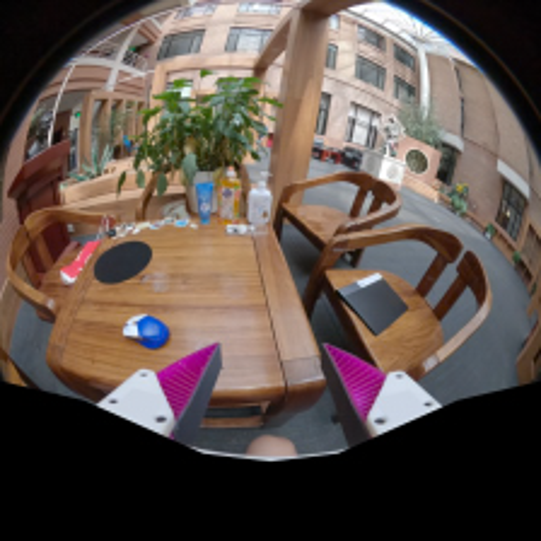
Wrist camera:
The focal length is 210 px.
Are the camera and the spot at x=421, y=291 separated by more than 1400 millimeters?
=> no
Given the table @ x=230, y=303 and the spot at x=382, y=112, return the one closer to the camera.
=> the table @ x=230, y=303
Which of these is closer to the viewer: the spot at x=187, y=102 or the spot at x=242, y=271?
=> the spot at x=242, y=271
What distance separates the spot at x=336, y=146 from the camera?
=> 6322 millimeters
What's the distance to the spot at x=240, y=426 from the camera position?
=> 626 millimeters
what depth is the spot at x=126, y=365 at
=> 302 millimeters
